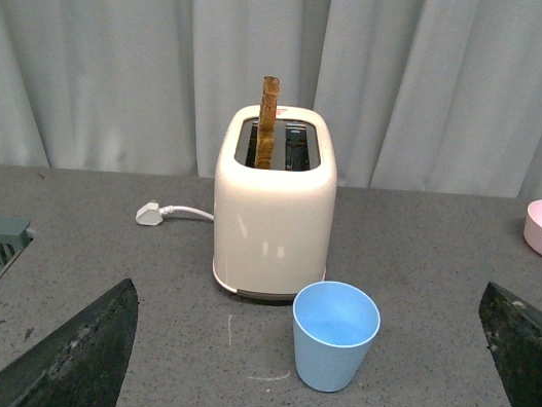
**Question:** Which of these is closer to the viewer: the surface at 384,190 or the surface at 358,50?
**Answer:** The surface at 358,50

**Question:** From where this photo was taken, how far away is the surface at 336,248 in inches?
**Answer:** 23.0 inches

**Question:** Between the surface at 172,201 and the surface at 337,364, which is further from where the shot was taken?
**Answer:** The surface at 172,201

**Question:** Compute the depth of the surface at 139,108 in camera coordinates. Measure in inches.
**Answer:** 27.0 inches

**Question:** Please report the distance between the lens and the surface at 403,387. Measure in inches.
**Answer:** 15.6 inches

**Question:** I want to know how far the surface at 337,364 is from the surface at 139,108. Measure in inches.
**Answer:** 20.7 inches

